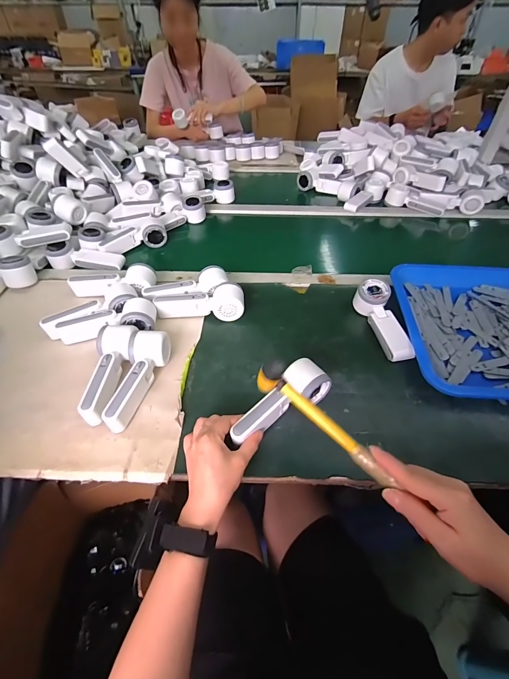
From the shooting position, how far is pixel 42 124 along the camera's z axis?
846 mm

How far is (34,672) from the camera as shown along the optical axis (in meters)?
0.69

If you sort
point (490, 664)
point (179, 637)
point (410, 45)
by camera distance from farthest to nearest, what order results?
point (410, 45), point (490, 664), point (179, 637)

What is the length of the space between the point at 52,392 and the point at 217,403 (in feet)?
0.87

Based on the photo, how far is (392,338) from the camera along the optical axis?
0.54m

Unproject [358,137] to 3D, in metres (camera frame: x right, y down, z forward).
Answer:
(0.357, -0.694, 1.075)

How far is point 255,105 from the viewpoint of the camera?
4.488ft

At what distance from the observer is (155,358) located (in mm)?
497

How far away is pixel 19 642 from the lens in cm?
68.7

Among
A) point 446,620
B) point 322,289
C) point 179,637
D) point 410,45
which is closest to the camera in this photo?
point 179,637

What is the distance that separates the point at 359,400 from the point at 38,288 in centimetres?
67.3

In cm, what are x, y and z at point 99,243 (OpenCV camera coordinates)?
(-36.1, -22.4, 73.0)

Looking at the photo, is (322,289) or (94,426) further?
(322,289)

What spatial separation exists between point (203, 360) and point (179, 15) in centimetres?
144.8

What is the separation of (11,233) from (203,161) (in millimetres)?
762

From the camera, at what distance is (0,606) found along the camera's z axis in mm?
686

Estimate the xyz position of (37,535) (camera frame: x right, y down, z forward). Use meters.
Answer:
(-0.538, 0.486, 0.776)

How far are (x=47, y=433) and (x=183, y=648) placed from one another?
0.32m

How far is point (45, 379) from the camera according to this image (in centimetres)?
51.7

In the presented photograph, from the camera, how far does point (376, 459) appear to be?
0.32 meters

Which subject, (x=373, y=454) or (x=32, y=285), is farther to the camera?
(x=32, y=285)

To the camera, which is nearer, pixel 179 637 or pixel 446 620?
pixel 179 637

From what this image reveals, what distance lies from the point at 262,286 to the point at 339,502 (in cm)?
50.2
